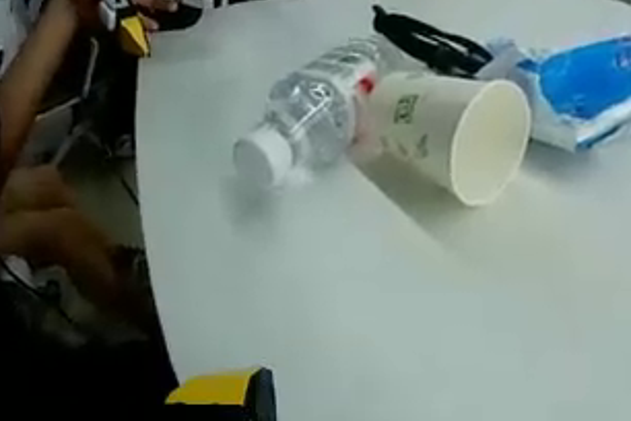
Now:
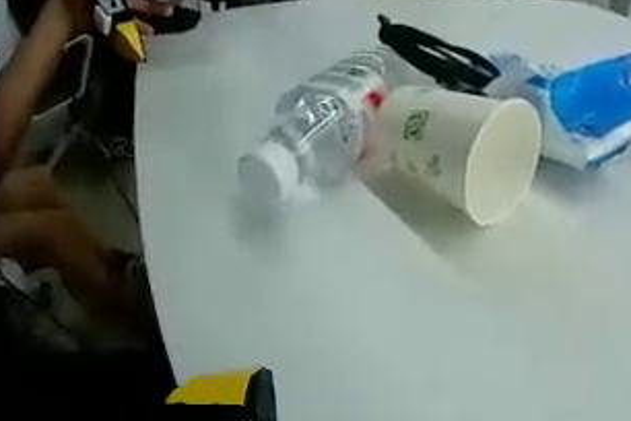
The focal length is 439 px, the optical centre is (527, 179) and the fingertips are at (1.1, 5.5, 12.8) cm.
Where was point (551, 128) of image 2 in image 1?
[541, 110]
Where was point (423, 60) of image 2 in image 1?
[416, 47]
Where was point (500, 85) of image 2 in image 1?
[491, 69]
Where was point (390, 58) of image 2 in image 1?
[384, 46]
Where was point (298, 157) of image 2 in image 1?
[292, 142]
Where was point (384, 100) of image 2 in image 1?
[375, 85]
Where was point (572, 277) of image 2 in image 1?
[561, 257]
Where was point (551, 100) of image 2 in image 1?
[541, 82]
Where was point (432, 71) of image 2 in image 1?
[424, 57]
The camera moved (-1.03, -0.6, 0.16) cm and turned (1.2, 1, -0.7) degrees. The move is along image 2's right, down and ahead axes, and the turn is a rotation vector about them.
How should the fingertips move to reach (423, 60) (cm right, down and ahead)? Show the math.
In image 1: (416, 47)
Lens distortion: too large to triangulate
Depth ≈ 33.1 cm
Right of the camera ≈ -8.2 cm
Down from the camera ≈ -9.4 cm
Offset = (right, down, depth) - fingertips = (-8.2, -9.4, 33.1) - (1.1, 5.5, 12.8) = (-9.3, -14.9, 20.3) cm
Between the fingers? no
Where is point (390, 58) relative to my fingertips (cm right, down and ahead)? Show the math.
In image 1: (384, 46)
Lens distortion: too large to triangulate
Depth ≈ 31.5 cm
Right of the camera ≈ -10.5 cm
Down from the camera ≈ -9.2 cm
Offset = (right, down, depth) - fingertips = (-10.5, -9.2, 31.5) - (1.1, 5.5, 12.8) = (-11.6, -14.7, 18.7) cm
Between the fingers? no
